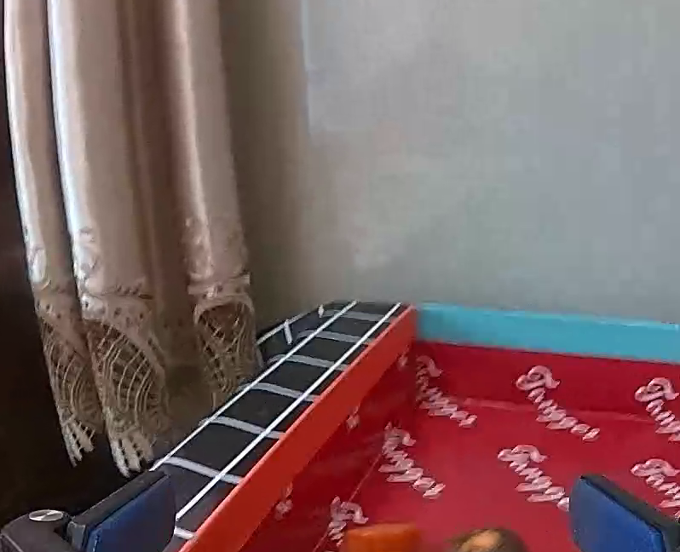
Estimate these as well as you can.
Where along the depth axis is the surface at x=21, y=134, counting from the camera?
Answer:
20.0 inches.
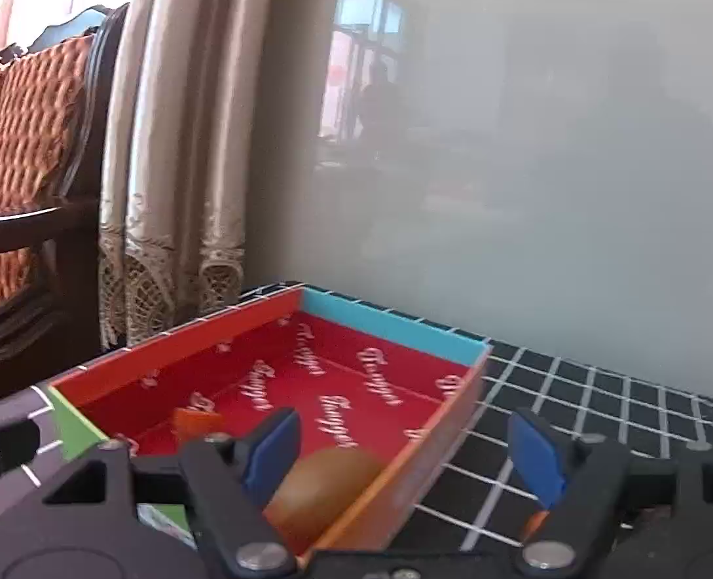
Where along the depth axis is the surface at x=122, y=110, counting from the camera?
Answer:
22.0 inches.
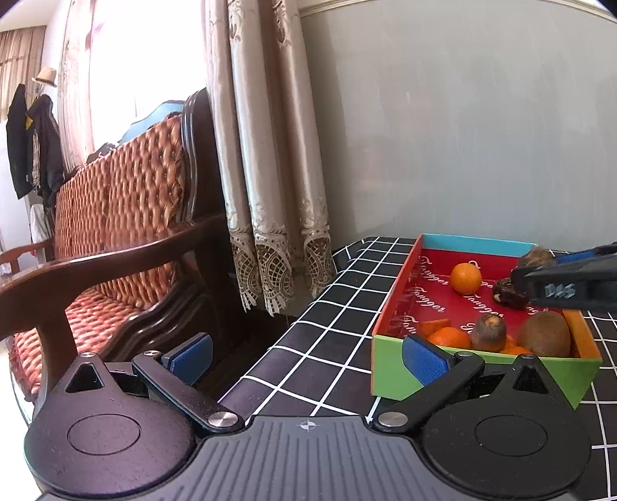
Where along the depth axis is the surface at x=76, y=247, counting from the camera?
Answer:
41.5 inches.
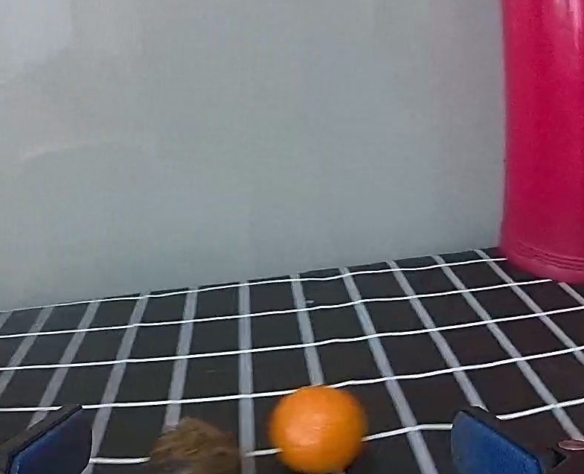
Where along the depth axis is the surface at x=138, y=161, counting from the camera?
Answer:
17.1 inches.
